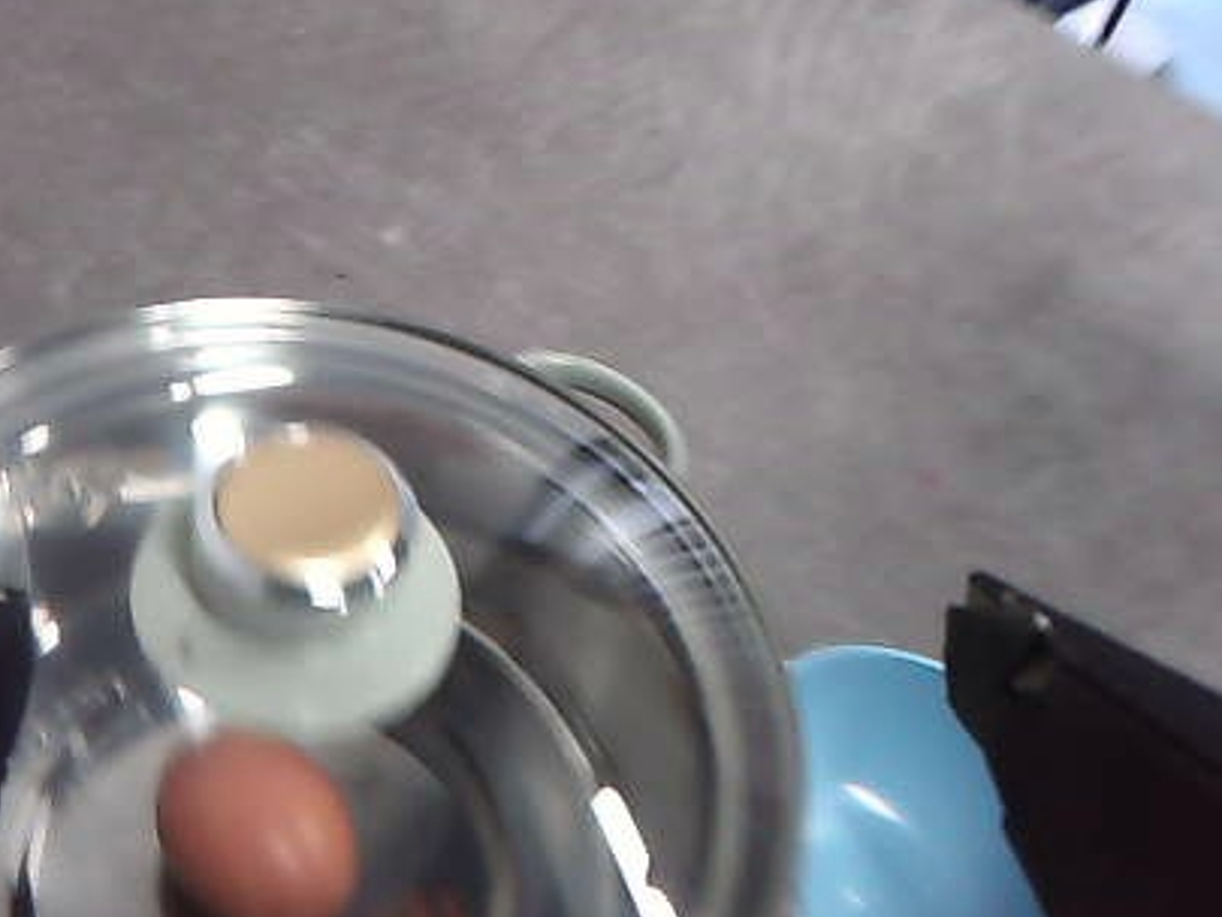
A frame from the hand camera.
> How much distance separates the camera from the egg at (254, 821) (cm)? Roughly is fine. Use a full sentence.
In camera coordinates, the egg at (254, 821) has a depth of 35 cm.
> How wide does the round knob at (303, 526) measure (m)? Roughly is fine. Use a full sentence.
Width-wise, the round knob at (303, 526) comes in at 0.05 m.
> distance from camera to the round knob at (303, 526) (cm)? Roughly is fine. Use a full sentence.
The round knob at (303, 526) is at a depth of 28 cm.
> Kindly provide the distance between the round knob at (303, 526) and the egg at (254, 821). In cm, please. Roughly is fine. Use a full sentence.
The vector from the round knob at (303, 526) to the egg at (254, 821) has a length of 11 cm.
